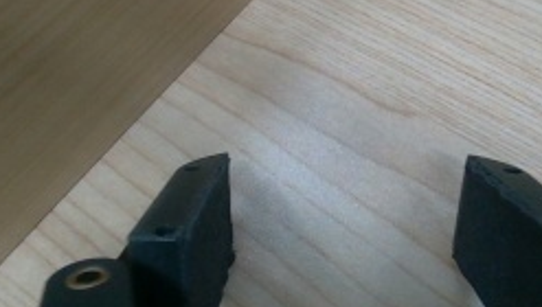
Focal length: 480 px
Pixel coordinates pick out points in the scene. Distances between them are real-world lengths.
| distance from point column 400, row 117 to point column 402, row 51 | 2.1 cm |
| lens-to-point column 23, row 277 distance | 10.8 cm |
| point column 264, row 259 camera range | 10.7 cm |
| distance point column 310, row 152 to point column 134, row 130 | 4.5 cm |
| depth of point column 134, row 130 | 12.3 cm |
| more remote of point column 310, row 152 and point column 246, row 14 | point column 246, row 14 |
